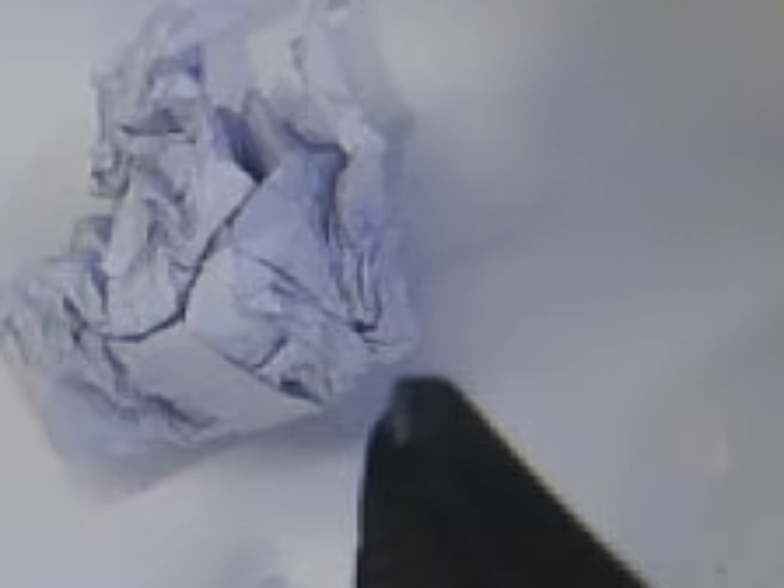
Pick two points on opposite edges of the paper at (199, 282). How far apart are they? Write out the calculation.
Actual span ≈ 6.8 cm
Edge pixels: (143, 28), (233, 431)
Span in the image = √((233 - 143)² + (431 - 28)²) = 413 px
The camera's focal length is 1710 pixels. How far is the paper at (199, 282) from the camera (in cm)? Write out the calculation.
Distance = focal length × actual span / span in the image = 1710 × 6.8 / 413 = 28.2 cm
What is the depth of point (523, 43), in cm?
32.5
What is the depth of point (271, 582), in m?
0.29
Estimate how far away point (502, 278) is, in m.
0.31
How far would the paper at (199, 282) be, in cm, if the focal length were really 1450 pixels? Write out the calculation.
Distance = focal length × actual span / span in the image = 1450 × 6.8 / 413 = 23.9 cm
